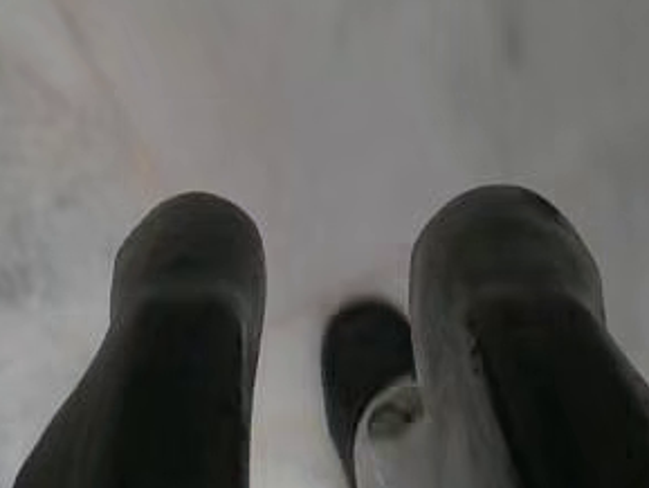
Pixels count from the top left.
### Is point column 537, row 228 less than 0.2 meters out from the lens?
Yes

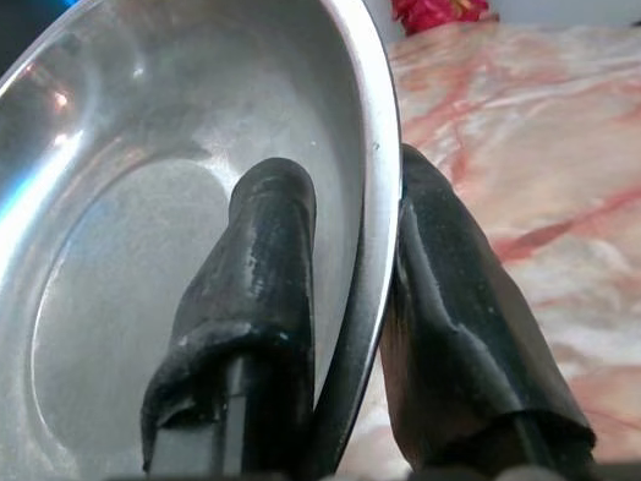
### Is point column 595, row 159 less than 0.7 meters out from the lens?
Yes

